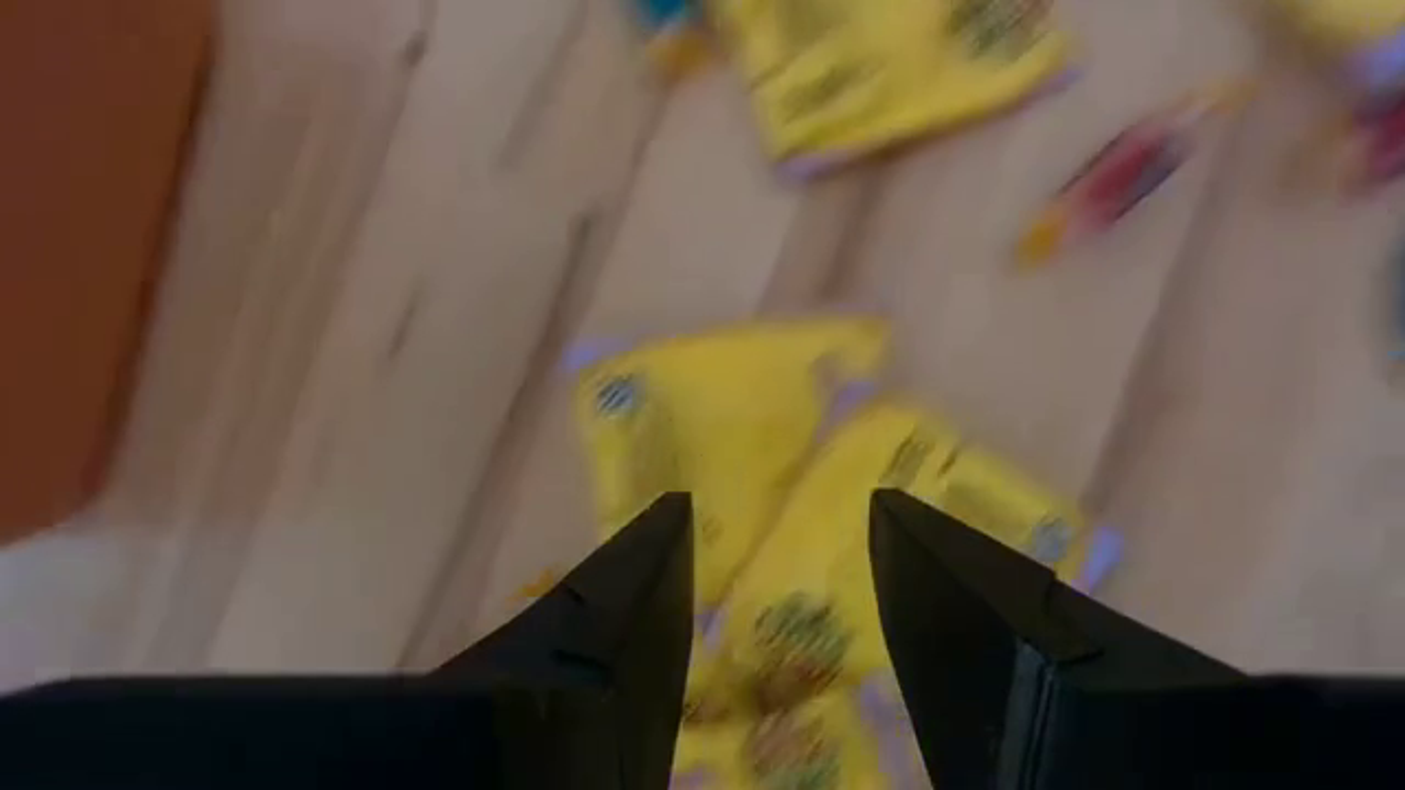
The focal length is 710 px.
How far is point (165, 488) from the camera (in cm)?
20.4
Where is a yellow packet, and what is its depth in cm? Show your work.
Pixel: (870, 73)
Opposite edges: (749, 84), (1043, 84)
Size in pixels = 1043 - 749 = 294 px
Real size ≈ 7.3 cm
Depth = focal length * real size / size in pixels = 710 * 7.3 / 294 = 17.6 cm
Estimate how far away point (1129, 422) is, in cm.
17.5
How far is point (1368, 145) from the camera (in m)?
0.165
